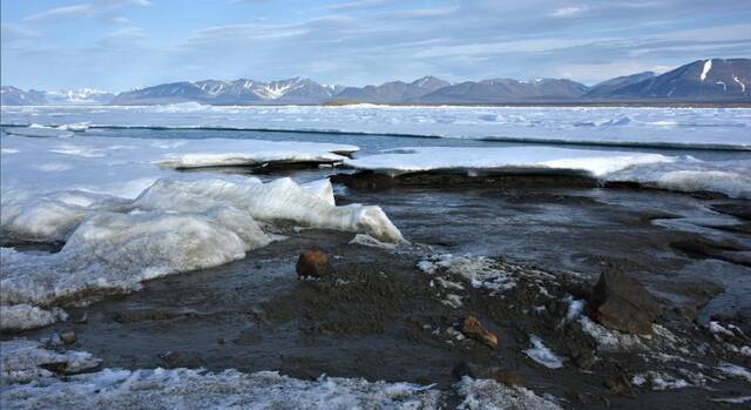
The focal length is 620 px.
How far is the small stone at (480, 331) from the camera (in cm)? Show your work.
Endpoints: (462, 318), (495, 347)
Actual span ≈ 32.7 cm
Span in pixels = √((495 − 462)² + (347 − 318)²) = 44 px
Distance from the camera = focal length × actual span ÷ span in pixels = 620 × 32.7 ÷ 44 = 460.8 cm
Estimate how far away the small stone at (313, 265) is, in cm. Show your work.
Endpoints: (295, 264), (331, 264)
Actual span ≈ 34.0 cm
Span in pixels = 331 − 295 = 36 px
Distance from the camera = focal length × actual span ÷ span in pixels = 620 × 34.0 ÷ 36 = 585.6 cm
